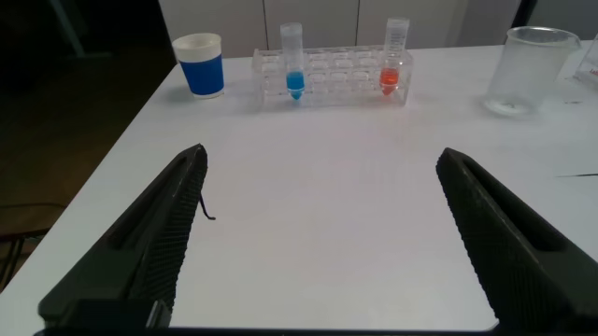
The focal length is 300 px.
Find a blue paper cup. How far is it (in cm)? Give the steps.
Location: (198, 50)
Endpoints: (196, 34), (199, 97)
Size in pixels = √((199 − 196)² + (97 − 34)²) = 63 px
Real size ≈ 10.7 cm
Distance = focal length × real size ÷ size in pixels = 300 × 10.7 ÷ 63 = 51.0 cm
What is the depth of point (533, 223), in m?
0.079
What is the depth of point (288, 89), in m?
0.466
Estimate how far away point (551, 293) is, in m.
0.064
